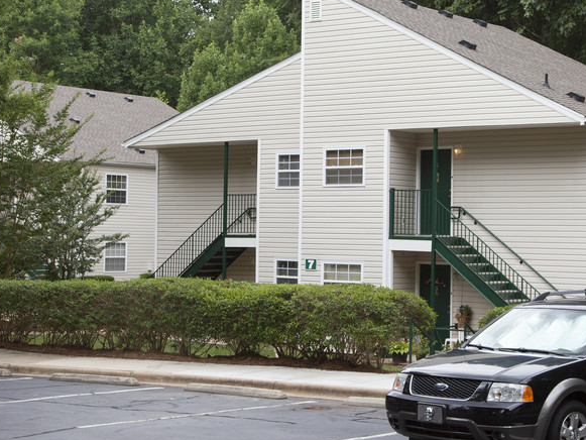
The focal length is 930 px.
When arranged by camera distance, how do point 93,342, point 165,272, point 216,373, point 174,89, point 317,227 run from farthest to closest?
1. point 174,89
2. point 165,272
3. point 317,227
4. point 93,342
5. point 216,373

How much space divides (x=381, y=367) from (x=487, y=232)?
7403 mm

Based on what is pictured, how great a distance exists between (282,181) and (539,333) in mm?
16598

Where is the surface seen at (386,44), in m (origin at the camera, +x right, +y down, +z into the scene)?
(2.38, -4.44, 23.56)

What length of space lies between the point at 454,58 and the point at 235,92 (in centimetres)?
726

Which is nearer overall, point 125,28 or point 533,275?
point 533,275

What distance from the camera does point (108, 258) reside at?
3787 cm

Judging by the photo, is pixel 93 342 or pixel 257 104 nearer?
pixel 93 342

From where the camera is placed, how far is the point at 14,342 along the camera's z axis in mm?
20627

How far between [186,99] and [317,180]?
24294mm

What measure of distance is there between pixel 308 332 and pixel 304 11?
11.8 metres

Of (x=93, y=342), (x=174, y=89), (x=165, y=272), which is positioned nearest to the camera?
(x=93, y=342)

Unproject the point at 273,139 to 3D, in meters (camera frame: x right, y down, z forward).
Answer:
(-0.54, -2.25, 26.23)

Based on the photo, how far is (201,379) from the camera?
50.9 ft

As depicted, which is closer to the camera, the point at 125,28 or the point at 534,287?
the point at 534,287

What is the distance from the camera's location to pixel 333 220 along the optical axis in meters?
24.3

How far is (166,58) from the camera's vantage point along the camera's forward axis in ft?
198

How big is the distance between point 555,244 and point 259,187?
8680mm

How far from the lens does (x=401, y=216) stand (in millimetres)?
23643

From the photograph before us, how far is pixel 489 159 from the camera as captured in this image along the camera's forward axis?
23.0 m

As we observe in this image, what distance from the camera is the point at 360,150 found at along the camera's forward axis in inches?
946

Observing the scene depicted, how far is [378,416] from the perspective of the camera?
489 inches

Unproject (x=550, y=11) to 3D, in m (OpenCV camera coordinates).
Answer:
(9.29, -7.52, 33.29)
